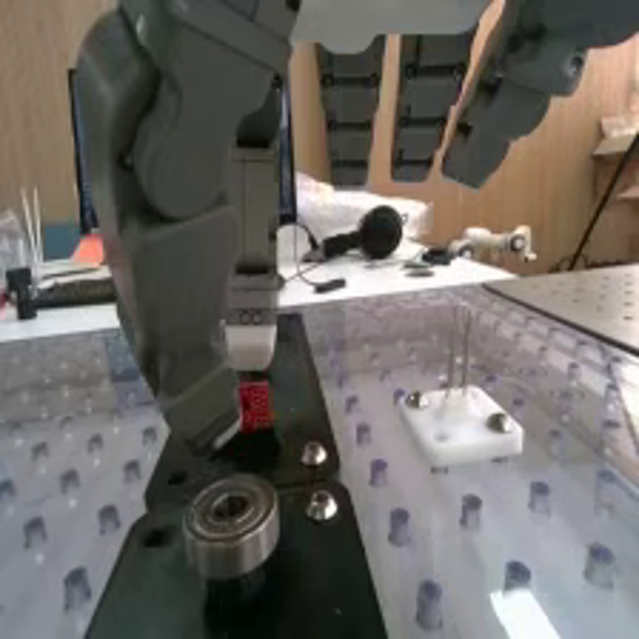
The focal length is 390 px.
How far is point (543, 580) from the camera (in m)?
0.10
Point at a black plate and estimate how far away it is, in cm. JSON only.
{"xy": [320, 571], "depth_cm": 9.9}
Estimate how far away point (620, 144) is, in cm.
257.8
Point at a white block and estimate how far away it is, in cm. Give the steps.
Location: (460, 426)
Edge pixels: (412, 432), (510, 417)
Apparent size = sqrt((510 - 412)**2 + (432 - 417)**2) = 99 px
Actual size ~ 3.8 cm
Distance from the camera = focal length * actual size / apparent size = 390 * 3.8 / 99 = 15.0 cm
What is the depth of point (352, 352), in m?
0.25
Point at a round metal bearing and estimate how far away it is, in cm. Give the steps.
Location: (232, 526)
Edge pixels: (183, 527), (278, 527)
Apparent size = 278 - 183 = 95 px
Actual size ~ 2.2 cm
Distance from the camera = focal length * actual size / apparent size = 390 * 2.2 / 95 = 9.0 cm
